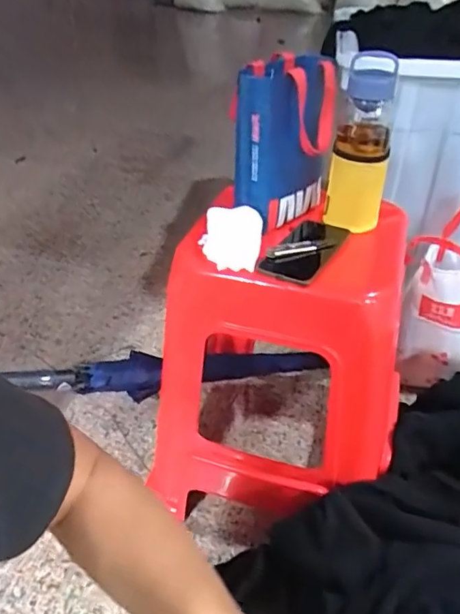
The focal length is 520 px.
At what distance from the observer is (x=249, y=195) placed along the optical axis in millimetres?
715

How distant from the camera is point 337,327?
2.132 ft

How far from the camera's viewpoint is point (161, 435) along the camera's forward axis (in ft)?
2.736

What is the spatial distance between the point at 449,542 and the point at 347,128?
54.8 centimetres

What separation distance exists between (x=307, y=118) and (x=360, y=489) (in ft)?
1.752

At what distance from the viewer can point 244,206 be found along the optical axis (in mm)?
703

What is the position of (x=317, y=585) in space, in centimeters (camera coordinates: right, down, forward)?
(11.3, 35.8, 66.8)

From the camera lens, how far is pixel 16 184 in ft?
6.031

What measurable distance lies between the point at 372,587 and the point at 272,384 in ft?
1.834

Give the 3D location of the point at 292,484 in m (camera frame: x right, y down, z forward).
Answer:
(0.094, 0.268, 0.787)

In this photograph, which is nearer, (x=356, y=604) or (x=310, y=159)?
(x=356, y=604)

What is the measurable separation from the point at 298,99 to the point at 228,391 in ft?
2.376

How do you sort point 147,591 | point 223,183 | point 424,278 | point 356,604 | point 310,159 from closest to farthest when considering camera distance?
point 147,591
point 356,604
point 310,159
point 424,278
point 223,183

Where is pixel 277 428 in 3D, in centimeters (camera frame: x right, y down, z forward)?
(9.6, 25.0, 106.6)

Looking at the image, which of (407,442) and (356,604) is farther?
(407,442)

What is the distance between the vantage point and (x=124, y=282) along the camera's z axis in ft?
4.742

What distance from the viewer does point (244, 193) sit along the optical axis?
2.357 feet

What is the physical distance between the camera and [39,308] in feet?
4.530

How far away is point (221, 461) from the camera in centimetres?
81.6

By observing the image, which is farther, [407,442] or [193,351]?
[407,442]

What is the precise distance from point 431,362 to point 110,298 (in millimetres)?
804

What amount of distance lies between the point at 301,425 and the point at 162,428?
13.99 inches

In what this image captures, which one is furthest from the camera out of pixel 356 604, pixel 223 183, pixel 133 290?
pixel 223 183
